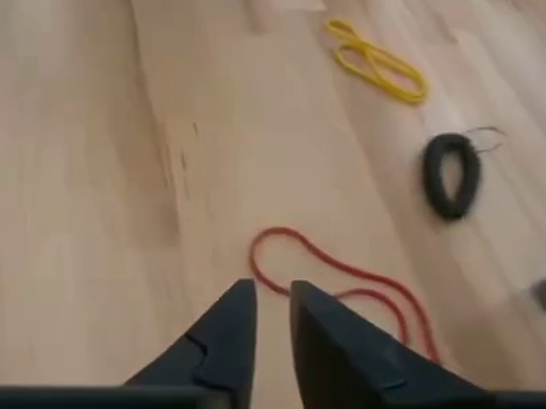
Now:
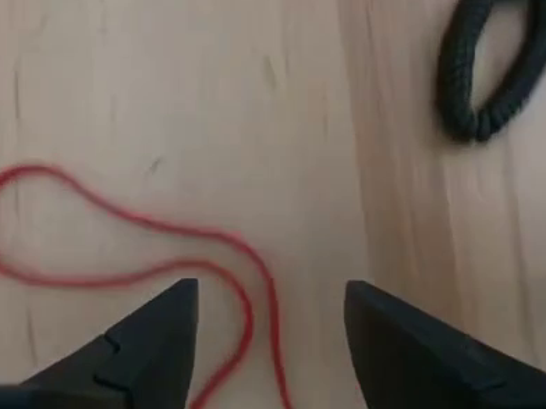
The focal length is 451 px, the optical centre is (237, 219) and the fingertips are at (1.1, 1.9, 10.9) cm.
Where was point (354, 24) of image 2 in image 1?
[373, 166]
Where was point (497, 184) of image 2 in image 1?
[476, 242]
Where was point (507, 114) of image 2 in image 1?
[467, 202]
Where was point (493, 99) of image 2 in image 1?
[458, 197]
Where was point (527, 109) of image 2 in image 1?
[476, 200]
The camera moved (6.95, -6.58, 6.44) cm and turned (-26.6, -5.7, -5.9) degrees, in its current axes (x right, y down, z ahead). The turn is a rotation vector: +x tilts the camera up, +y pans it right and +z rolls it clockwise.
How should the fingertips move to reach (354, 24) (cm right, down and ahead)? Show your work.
Match in image 1: (373, 166)
Lens distortion: small
Corrected for the turn = (373, 166) rotated by (26.6, 5.7, 5.9) degrees = (473, -63)
Shift in x = 473 − 354 = 119 px
Pixels from centre = 473 − 237 = 236 px
Depth = (focal length × move right − pixels from centre × move ahead) / shift = (451 × 6.95 − 236 × 6.44) / 119 = (3134.45 − 1519.84) / 119 = 1614.61 / 119 = 13.6 cm
Right of the camera = (x − centre x) × depth / focal length = (354 − 237) × 13.6 / 451 = 3.5 cm
Down from the camera = (y − centre y) × depth / focal length = (24 − 219) × 13.6 / 451 = -5.9 cm
From the fingertips = (right, down, depth) − fingertips = (3.5, -5.9, 13.6) − (1.1, 1.9, 10.9) = (2.4, -7.8, 2.7) cm
Between the fingers? no
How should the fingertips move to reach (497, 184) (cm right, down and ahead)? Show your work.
Match in image 1: (476, 242)
Lens distortion: small
Corrected for the turn = (476, 242) rotated by (26.6, 5.7, 5.9) degrees = (567, 48)
Shift in y = 48 − 184 = -136 px
Pixels from centre = 48 − 219 = -171 px
Depth = (focal length × move down − pixels from centre × move ahead) / shift = (451 × (-6.58) − (-171) × 6.44) / (-136) = (-2967.58 − (-1101.24)) / (-136) = -1866.34 / (-136) = 13.7 cm
Right of the camera = (x − centre x) × depth / focal length = (497 − 237) × 13.7 / 451 = 7.9 cm
Down from the camera = (y − centre y) × depth / focal length = (184 − 219) × 13.7 / 451 = -1.1 cm
From the fingertips = (right, down, depth) − fingertips = (7.9, -1.1, 13.7) − (1.1, 1.9, 10.9) = (6.8, -3.0, 2.8) cm
Between the fingers? no
